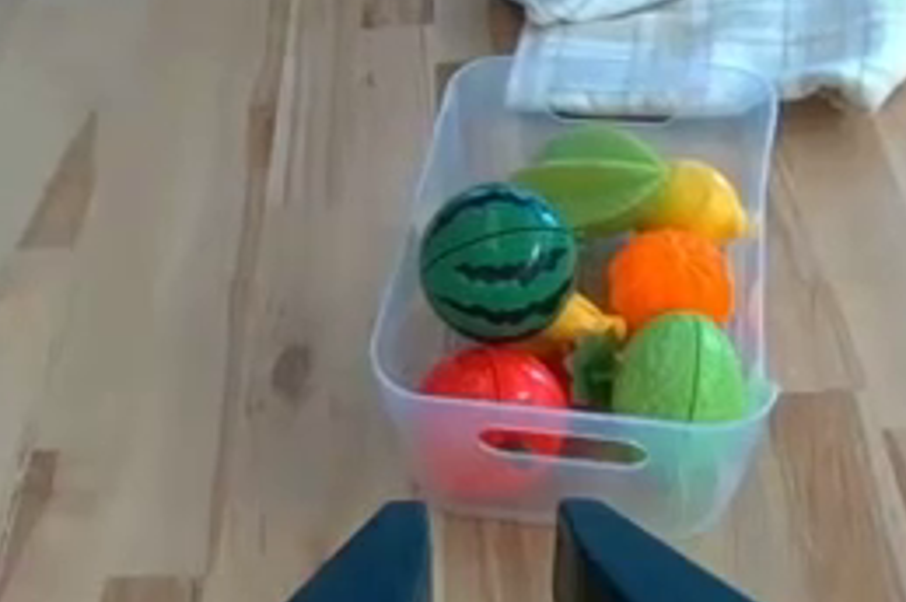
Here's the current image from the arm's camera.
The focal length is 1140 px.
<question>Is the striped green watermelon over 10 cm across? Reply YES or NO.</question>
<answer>NO.</answer>
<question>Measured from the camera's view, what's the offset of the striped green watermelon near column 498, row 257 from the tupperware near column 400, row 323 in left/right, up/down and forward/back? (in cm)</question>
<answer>3.5 to the right; 2.3 up; 5.3 back</answer>
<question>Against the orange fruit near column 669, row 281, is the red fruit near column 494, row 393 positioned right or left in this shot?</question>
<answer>left</answer>
